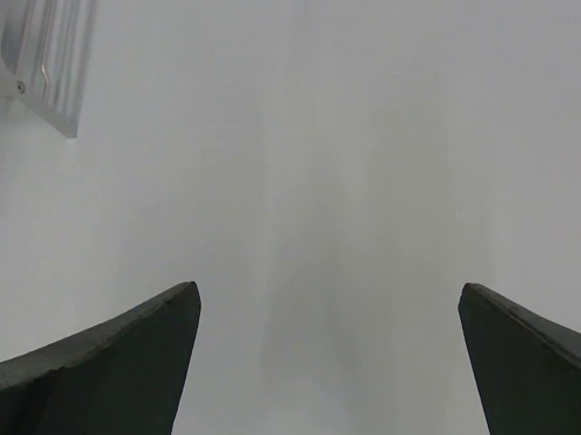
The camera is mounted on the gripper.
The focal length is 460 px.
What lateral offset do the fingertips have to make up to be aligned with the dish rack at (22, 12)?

26.2 centimetres left

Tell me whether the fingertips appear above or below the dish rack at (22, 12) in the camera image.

below

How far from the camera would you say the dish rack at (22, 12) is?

38.3 centimetres

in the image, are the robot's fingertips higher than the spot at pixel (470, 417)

yes

